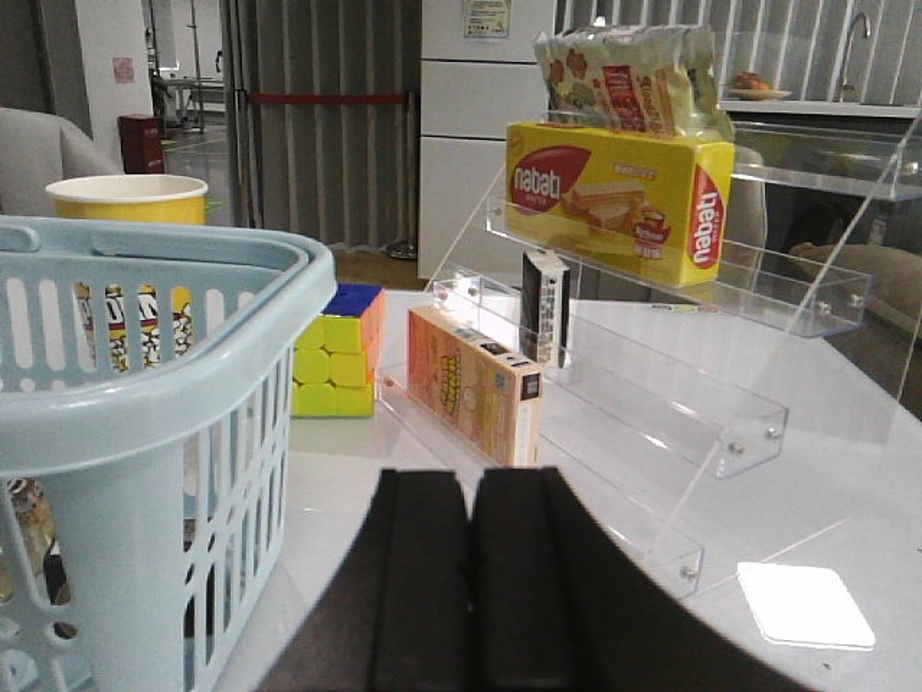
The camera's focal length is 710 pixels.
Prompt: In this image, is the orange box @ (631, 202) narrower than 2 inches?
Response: No

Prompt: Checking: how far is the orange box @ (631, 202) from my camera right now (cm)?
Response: 48.0 centimeters

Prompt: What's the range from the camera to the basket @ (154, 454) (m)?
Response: 0.219 meters

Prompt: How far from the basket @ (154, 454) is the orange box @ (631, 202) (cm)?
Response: 35.7 centimeters

